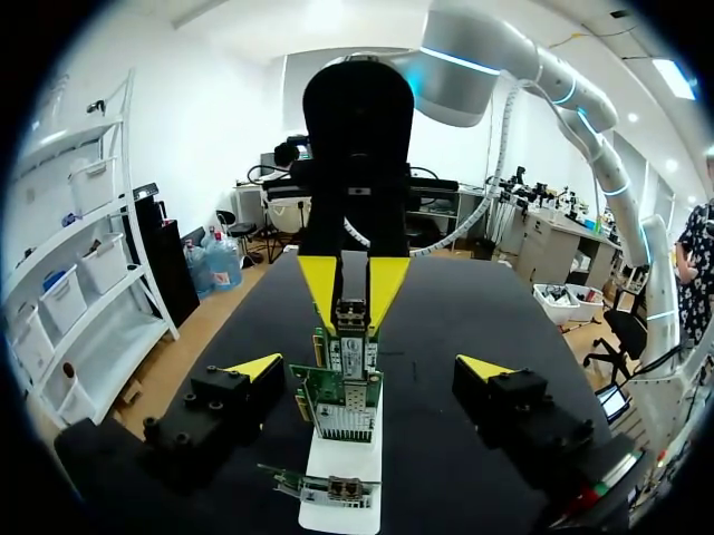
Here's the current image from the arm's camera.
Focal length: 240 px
Q1. Less than 3400 mm from the camera: is that where pixel <282, 213> is?
A1. Yep.

Q2. Between pixel <407, 289> and the module at <350, 314>, how far is it? Roughly is fine.
A2. About 396 mm.

Q3. Seen from the camera, which is farther off, pixel <208, 246> or the module at <350, 314>?
A3. Pixel <208, 246>.

